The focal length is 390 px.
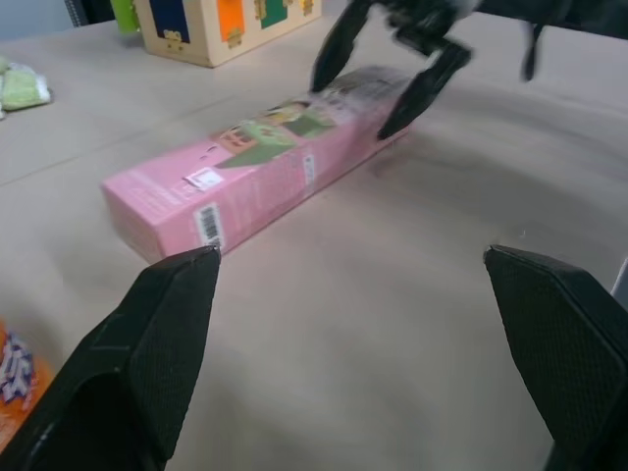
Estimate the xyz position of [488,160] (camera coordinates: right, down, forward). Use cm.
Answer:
(13.6, -6.0, 30.3)

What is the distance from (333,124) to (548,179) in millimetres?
164

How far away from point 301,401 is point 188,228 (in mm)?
103

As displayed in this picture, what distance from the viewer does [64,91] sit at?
0.423 m

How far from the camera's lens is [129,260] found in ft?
0.762

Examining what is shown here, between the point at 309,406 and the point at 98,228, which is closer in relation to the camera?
the point at 309,406

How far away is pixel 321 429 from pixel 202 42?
17.34 inches

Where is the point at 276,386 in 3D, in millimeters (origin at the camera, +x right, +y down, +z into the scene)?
(-17, 66, 169)

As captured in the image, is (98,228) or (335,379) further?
(98,228)

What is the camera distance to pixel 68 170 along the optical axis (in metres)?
0.306

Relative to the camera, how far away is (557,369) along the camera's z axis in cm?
7.0

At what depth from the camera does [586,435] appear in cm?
6.2

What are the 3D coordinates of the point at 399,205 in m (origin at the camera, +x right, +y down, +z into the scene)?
(0.058, -0.021, 0.266)

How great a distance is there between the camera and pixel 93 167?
0.309 m

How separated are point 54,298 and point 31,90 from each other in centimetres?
29.3

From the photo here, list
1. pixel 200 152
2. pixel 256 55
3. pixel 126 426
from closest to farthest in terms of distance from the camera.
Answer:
pixel 126 426, pixel 200 152, pixel 256 55

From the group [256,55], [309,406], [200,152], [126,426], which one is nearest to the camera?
[126,426]

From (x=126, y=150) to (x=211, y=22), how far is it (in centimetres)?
20.8

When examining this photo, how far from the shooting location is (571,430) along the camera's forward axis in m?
0.066

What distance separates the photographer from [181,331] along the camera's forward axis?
0.243ft

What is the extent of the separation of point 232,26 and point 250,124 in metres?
0.293

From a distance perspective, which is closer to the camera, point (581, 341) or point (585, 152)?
point (581, 341)

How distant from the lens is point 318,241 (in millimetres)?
243
